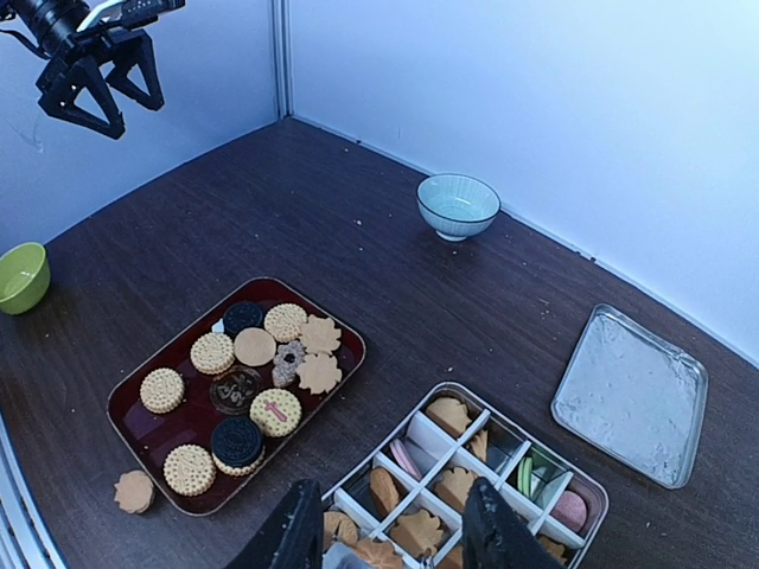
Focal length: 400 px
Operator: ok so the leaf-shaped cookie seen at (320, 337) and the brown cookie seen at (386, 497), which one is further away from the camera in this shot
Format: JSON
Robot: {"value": "leaf-shaped cookie"}
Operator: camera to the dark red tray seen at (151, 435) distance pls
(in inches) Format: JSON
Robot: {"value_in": 12.6}
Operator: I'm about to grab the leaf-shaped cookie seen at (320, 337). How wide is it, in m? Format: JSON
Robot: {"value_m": 0.040}
